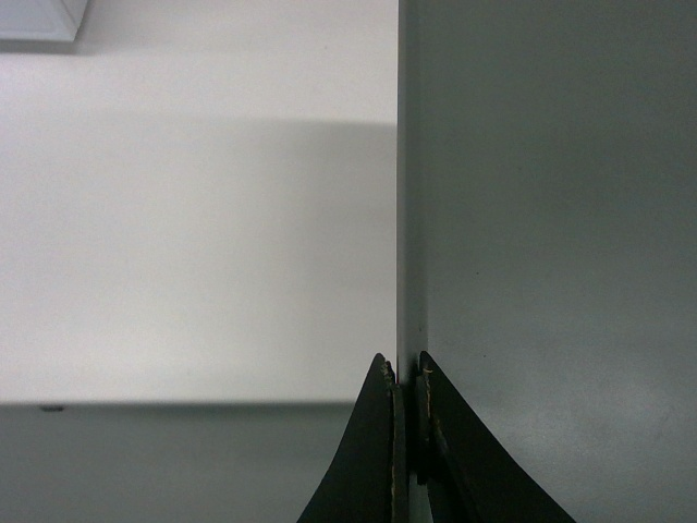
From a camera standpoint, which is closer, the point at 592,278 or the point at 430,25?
the point at 592,278

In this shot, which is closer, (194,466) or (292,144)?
(194,466)

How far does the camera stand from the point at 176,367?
23.9 cm

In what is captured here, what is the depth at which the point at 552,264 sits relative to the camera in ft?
0.383

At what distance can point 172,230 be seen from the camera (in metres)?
0.270

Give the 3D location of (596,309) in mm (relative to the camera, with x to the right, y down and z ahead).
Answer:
(61, 10, 113)

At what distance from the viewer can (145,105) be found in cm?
31.1

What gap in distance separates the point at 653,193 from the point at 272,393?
7.55 inches

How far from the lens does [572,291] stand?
4.51 inches

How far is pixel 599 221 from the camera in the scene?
0.399ft

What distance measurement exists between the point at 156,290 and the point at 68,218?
0.077 m

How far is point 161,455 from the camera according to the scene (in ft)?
0.724

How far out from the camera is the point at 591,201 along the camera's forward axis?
12.4 centimetres

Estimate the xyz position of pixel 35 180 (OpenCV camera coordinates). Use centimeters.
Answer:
(-20.7, -5.8, 28.0)

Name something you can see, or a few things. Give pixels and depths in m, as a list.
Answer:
- checkout [196,251]: 0.265 m
- tray [543,218]: 0.122 m

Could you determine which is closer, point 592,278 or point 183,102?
point 592,278

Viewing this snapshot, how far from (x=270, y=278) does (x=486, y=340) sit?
17.2 cm

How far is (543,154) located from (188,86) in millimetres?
281
